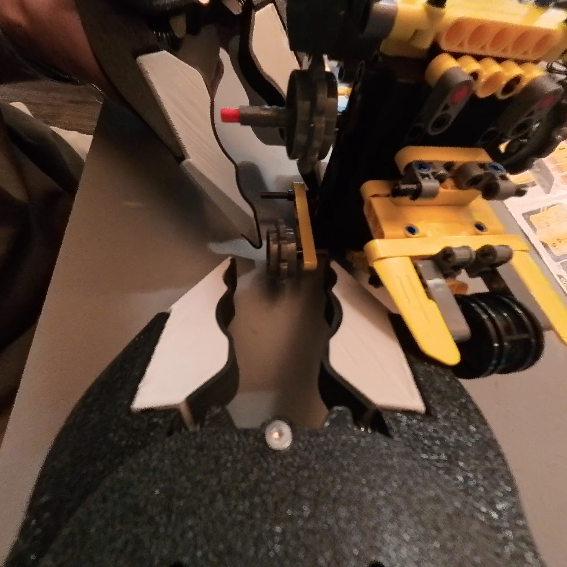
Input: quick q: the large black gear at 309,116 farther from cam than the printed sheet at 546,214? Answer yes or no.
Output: no
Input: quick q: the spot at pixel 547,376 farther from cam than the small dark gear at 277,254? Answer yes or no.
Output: yes
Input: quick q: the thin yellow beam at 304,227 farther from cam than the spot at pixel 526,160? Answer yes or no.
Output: yes
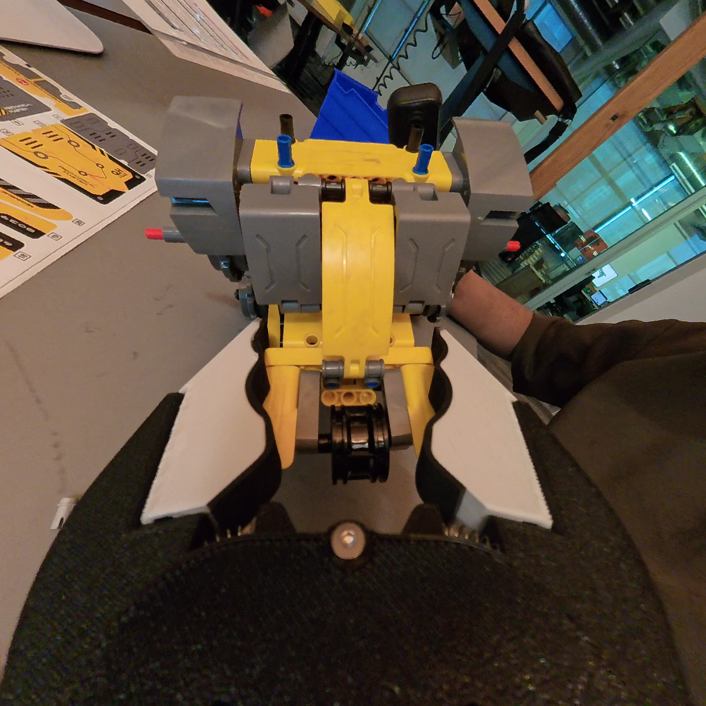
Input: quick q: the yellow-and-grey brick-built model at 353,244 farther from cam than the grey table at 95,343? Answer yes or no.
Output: no
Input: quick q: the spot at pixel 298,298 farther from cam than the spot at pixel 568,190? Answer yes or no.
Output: no
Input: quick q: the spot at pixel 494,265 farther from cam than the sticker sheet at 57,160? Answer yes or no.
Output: yes
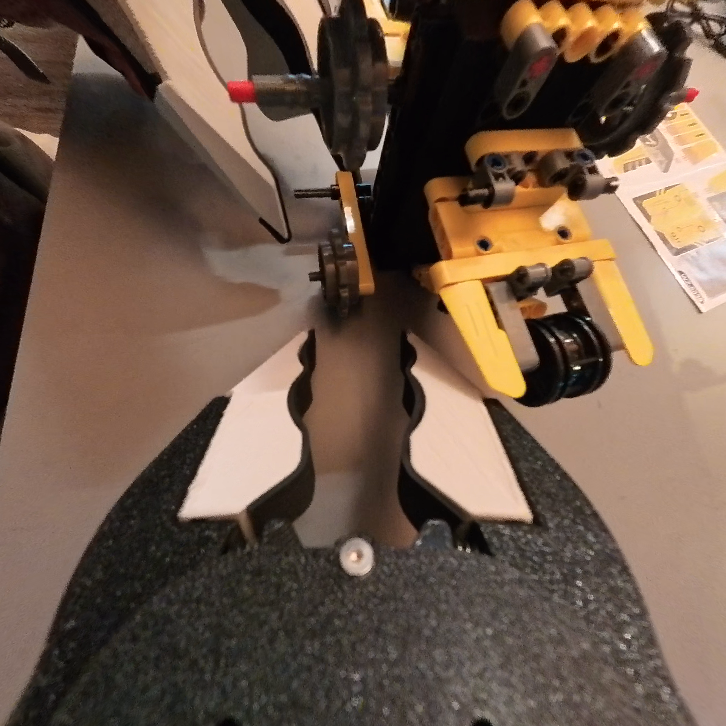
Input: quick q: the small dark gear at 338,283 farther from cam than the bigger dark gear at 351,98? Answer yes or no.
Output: yes
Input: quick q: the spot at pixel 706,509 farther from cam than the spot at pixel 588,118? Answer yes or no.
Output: yes
